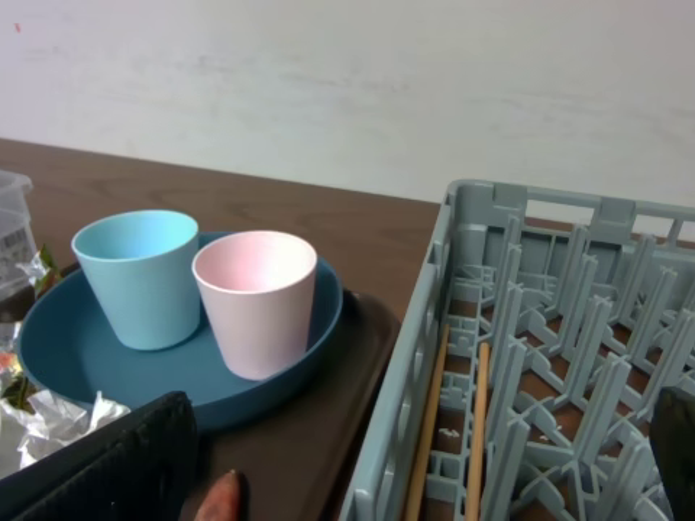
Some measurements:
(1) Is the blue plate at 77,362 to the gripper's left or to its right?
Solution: The blue plate at 77,362? left.
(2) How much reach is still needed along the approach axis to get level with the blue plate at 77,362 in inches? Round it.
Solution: It's 7 in.
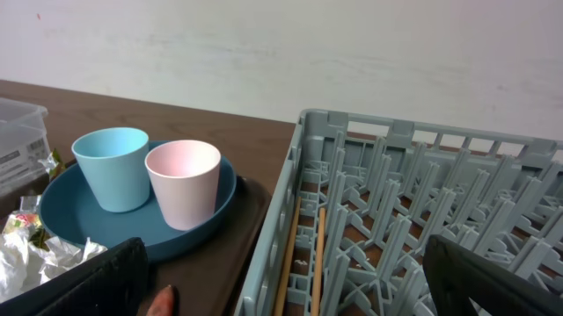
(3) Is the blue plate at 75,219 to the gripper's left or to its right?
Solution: The blue plate at 75,219? left.
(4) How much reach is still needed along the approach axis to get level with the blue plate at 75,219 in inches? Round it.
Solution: It's 7 in.
